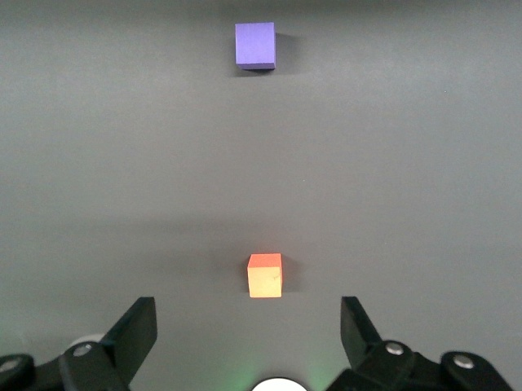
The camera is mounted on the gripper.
How far away from the fingertips is the orange block?
(A) 233mm
(B) 431mm
(B)
